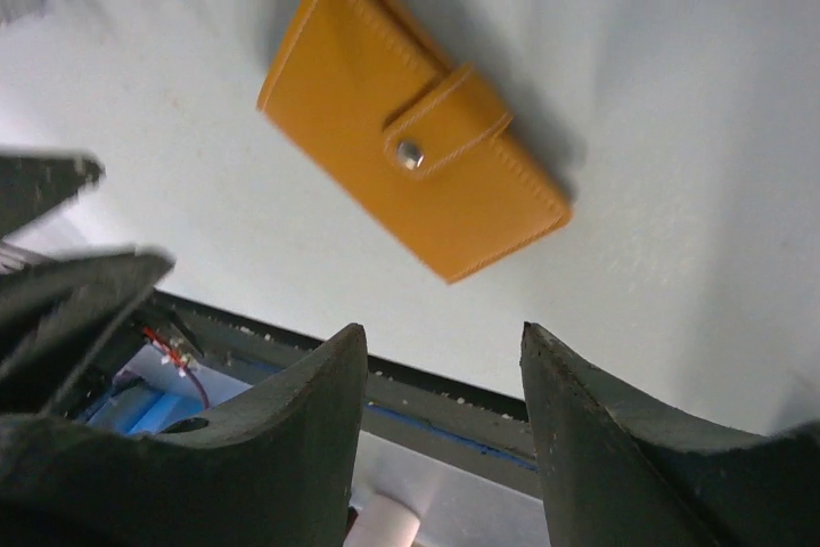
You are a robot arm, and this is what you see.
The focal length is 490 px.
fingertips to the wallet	7 cm.
